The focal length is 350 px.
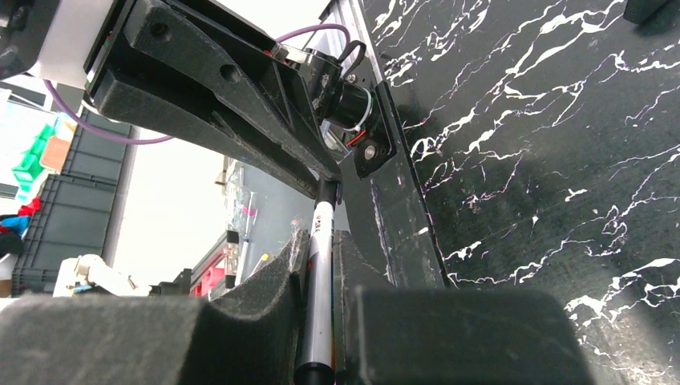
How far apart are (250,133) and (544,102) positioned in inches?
10.11

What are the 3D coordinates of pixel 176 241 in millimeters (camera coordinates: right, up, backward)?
(-1027, -281, -2162)

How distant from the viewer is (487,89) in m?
0.351

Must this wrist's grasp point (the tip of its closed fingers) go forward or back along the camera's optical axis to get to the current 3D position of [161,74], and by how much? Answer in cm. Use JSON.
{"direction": "forward", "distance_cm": 2.4}

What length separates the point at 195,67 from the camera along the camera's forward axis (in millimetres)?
162

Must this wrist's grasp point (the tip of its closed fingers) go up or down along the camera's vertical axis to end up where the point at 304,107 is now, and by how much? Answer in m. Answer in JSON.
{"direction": "up", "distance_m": 0.072}

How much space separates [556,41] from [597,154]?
4.49 inches

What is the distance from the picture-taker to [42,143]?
1993 mm

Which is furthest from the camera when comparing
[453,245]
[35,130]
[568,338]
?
[35,130]

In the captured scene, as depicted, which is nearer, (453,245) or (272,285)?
(272,285)

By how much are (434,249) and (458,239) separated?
1.25 inches

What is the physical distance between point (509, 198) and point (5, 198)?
8.350 ft

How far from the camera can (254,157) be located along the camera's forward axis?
0.190 meters

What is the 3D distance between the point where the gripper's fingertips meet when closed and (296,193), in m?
0.483

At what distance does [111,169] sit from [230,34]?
2399 millimetres

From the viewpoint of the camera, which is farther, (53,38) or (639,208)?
(639,208)

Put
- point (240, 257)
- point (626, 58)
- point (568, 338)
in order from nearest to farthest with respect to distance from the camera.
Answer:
point (568, 338)
point (626, 58)
point (240, 257)

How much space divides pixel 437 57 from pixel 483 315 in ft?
1.436

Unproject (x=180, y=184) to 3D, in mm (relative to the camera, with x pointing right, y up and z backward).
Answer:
(-1089, 81, -2351)

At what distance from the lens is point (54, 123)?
2.084 metres

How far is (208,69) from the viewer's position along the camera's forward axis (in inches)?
6.45

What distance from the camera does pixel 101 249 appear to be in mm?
1919

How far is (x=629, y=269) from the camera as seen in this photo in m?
0.230

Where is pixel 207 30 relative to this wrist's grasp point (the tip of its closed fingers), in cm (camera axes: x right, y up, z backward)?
(-5.6, 9.8, -1.7)

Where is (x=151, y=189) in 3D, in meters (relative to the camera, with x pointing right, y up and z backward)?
(-1.219, 0.041, -2.226)

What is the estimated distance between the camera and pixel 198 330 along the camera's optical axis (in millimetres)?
31
